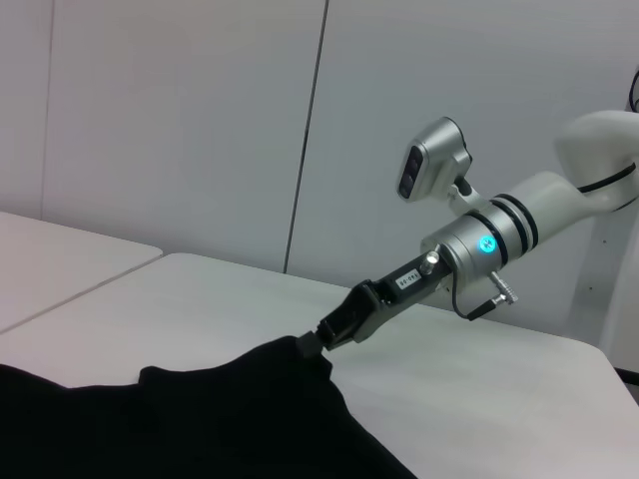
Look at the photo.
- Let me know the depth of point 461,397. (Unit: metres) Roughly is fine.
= 0.56
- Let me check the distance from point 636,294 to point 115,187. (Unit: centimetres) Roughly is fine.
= 152
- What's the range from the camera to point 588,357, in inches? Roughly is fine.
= 28
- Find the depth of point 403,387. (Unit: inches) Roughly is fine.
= 22
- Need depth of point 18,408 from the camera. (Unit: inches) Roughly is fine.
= 16
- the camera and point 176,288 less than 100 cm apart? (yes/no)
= Yes.
